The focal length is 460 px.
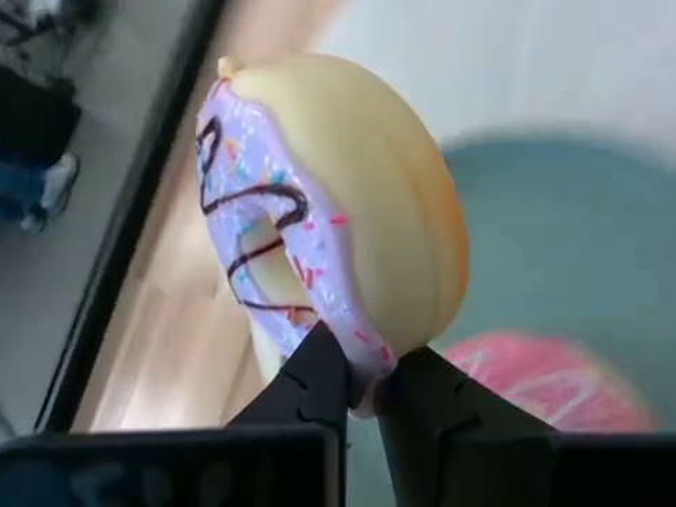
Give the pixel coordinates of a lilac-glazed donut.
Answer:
(327, 211)

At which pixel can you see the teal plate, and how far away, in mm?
(602, 268), 171 mm

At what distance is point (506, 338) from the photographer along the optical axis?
7.18 inches

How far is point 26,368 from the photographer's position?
2038 mm

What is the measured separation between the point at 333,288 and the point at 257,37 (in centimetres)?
29.2

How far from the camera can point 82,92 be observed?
2.450 m

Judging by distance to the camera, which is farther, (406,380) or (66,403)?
(66,403)

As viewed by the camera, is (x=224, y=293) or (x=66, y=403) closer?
(x=224, y=293)

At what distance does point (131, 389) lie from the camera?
29.9 cm

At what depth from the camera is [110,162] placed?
2102mm

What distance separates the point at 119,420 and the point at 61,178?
2.288 m

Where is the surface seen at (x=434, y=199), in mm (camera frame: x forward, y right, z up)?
(80, 17, 9)

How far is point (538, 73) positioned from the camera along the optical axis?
0.203 metres

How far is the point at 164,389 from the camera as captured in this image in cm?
28.3

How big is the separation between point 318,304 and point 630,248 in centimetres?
13.9

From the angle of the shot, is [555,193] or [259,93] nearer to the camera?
[259,93]

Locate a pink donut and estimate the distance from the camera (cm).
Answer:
(544, 380), 16.4 cm

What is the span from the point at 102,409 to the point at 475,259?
0.274 m

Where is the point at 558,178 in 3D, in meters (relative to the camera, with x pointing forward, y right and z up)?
(0.186, 0.089, 0.030)

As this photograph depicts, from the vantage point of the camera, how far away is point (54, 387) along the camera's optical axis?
32.7 cm
